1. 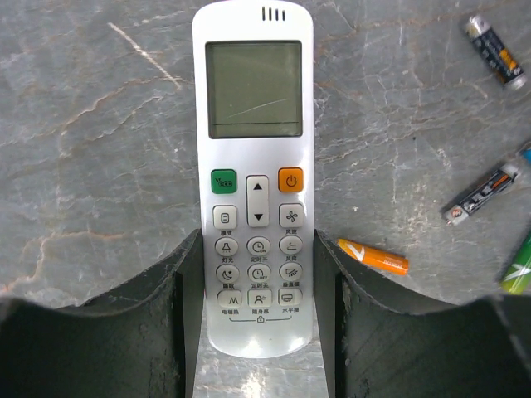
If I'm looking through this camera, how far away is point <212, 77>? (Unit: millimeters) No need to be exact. 121 mm
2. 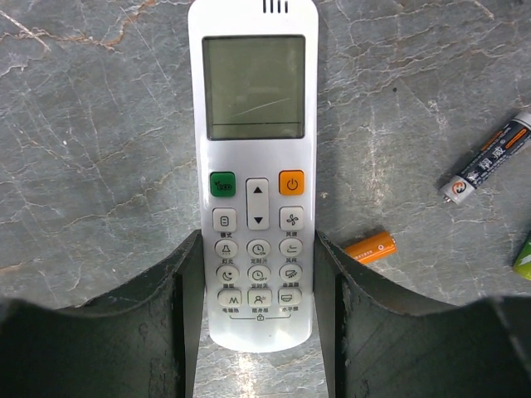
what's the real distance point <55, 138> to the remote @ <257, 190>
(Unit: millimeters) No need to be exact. 104 mm
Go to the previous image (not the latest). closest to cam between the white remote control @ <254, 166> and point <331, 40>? The white remote control @ <254, 166>
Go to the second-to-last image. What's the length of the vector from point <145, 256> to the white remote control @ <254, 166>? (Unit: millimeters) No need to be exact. 154 mm
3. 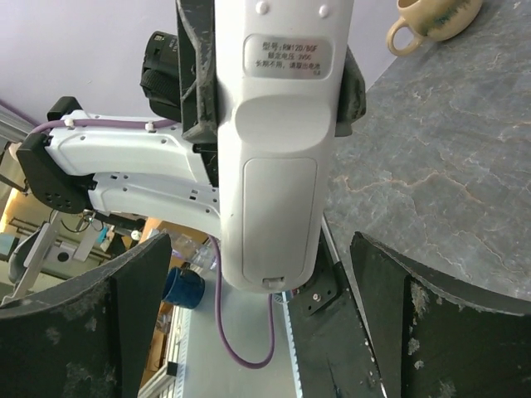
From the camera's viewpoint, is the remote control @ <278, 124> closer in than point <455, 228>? Yes
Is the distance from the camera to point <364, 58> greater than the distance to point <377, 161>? Yes
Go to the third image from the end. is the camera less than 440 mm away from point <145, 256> Yes
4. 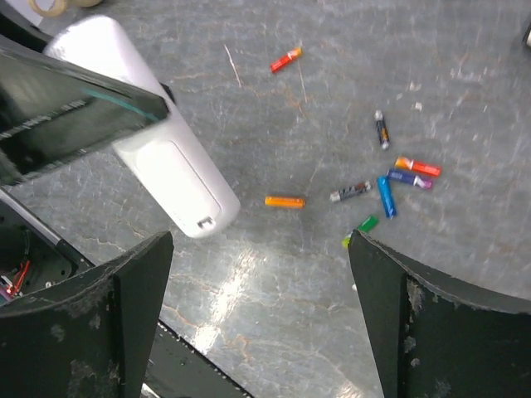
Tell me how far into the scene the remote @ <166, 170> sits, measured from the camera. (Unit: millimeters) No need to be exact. 193 mm
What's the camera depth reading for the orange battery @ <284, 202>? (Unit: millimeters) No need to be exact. 355 mm
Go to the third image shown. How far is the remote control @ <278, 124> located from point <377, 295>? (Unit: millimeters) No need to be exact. 70 mm
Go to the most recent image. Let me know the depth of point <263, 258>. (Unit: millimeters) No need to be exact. 357 mm
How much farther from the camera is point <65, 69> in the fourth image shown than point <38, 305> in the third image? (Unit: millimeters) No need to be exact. 82 mm
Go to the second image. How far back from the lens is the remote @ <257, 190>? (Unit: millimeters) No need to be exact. 126 mm
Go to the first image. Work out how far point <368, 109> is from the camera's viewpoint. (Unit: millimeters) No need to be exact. 190 mm
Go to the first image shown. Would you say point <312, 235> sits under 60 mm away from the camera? No
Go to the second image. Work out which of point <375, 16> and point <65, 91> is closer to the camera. Point <375, 16>
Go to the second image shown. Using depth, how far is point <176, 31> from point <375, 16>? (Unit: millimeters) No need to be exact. 81 mm
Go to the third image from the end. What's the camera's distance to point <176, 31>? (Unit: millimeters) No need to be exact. 135 mm
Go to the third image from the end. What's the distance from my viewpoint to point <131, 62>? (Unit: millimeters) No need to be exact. 140 mm
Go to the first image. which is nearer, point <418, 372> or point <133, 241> Point <418, 372>
